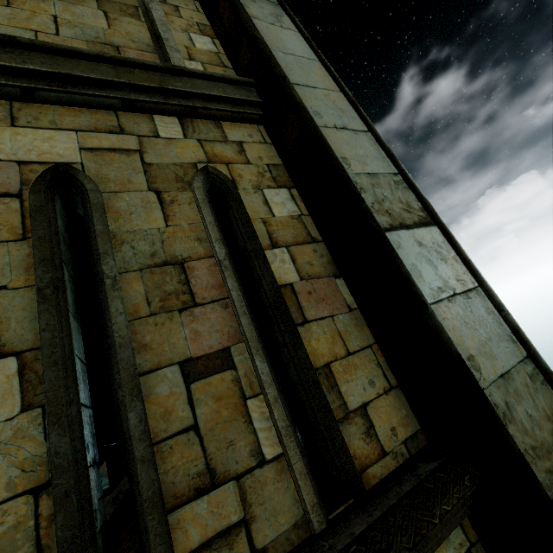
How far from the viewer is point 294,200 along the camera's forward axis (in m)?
2.56

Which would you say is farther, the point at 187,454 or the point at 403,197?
the point at 403,197

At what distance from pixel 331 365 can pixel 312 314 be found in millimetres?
369

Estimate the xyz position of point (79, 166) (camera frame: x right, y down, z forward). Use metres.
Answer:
(-1.37, -0.77, 1.92)

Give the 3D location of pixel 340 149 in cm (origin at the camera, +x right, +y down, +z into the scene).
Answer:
(52, -103, 225)

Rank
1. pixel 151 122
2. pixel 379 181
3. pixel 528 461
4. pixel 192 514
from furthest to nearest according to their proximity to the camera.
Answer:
pixel 151 122
pixel 379 181
pixel 528 461
pixel 192 514

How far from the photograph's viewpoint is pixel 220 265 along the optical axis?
1919mm

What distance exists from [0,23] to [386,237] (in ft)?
11.7

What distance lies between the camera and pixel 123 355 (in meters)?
1.44

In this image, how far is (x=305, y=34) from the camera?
123 inches

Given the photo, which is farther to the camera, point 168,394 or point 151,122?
point 151,122

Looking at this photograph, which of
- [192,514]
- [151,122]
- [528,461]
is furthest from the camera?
[151,122]

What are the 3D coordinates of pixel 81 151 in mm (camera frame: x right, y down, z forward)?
(-1402, -899, 1990)

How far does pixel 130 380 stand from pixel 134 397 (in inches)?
3.3

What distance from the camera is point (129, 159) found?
2107mm

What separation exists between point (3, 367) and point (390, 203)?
2511 millimetres

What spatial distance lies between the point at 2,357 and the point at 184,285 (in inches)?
35.6

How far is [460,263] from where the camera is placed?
207cm

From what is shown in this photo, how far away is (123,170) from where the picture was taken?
6.70ft

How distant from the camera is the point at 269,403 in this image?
1600 millimetres

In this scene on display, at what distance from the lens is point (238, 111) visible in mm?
2781

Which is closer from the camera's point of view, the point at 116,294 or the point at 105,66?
the point at 116,294

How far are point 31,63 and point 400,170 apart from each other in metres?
2.96
